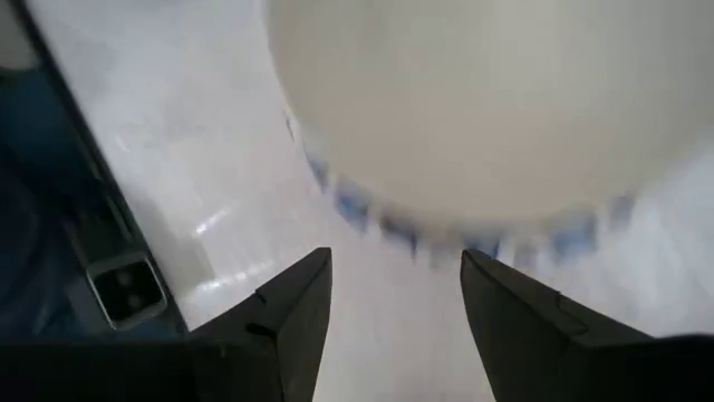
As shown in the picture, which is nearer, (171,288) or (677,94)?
(677,94)

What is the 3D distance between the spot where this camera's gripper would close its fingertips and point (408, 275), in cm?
15.1

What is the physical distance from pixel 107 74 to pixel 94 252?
0.453 feet

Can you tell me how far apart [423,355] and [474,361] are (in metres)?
0.035

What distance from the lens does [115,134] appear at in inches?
11.04

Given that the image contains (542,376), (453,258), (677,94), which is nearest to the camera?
(542,376)

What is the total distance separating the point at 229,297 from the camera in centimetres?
27.7

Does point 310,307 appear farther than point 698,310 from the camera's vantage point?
No

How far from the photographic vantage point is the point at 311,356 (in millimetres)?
79

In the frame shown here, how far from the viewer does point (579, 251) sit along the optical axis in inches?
8.56

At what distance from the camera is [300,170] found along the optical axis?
0.264m

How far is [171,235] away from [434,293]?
0.205 meters

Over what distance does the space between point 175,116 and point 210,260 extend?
112mm

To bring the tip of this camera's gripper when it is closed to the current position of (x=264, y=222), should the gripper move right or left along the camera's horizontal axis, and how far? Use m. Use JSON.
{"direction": "left", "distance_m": 0.080}

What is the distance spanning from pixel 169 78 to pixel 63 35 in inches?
3.98

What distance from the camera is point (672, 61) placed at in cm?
17.5

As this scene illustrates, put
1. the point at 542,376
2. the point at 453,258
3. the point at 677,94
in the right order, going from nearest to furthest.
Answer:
the point at 542,376 → the point at 677,94 → the point at 453,258

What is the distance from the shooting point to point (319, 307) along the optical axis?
0.279 ft

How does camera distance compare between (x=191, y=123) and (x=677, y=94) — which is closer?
(x=677, y=94)

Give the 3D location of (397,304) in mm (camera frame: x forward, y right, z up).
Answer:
(259, 29, -74)

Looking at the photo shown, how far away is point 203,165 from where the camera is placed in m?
0.270

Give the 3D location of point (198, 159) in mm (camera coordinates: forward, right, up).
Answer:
(270, -121, 33)

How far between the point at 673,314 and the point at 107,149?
403 mm

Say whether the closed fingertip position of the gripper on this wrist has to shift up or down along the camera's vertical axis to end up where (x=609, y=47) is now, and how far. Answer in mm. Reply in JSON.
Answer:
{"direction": "up", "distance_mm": 99}

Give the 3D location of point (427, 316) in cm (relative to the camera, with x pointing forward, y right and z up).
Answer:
(25.3, 5.0, -8.1)

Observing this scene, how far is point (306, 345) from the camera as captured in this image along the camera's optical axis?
0.074 meters

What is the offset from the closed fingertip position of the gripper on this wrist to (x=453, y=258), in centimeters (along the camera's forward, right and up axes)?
(13.3, 5.4, -2.0)
